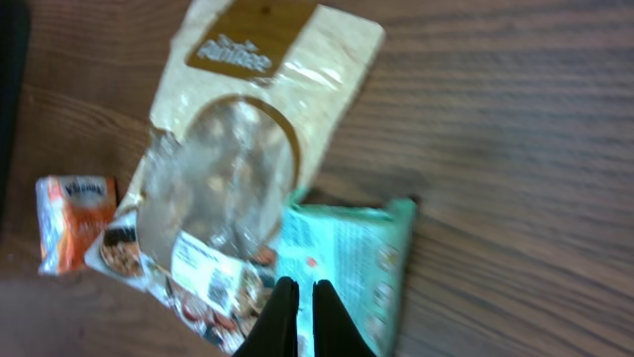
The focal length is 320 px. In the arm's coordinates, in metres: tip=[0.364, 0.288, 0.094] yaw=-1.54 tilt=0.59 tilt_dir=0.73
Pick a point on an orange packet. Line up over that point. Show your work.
Orange packet: at (75, 197)
Spot straight below the gripper: (370, 250)
Offset right in the image ≈ -0.235 m
Offset up in the image ≈ 0.019 m
Image right, in the arm's axes = (cos(yaw), sin(yaw)) = (cos(-1.54), sin(-1.54)) = (0.031, -1.000)
Image up, in the arm's axes = (-sin(yaw), cos(yaw)) = (1.000, 0.031)
Move = offset right × image right + offset up × image up = -0.235 × (0.031, -1.000) + 0.019 × (1.000, 0.031) = (0.012, 0.236) m
New position = tip + move = (0.364, 0.288) + (0.012, 0.236) = (0.376, 0.524) m
Length of the move = √(0.012² + 0.236²) = 0.236 m
Already lined up (within 0.02 m)? 0.236 ≥ 0.02, so no
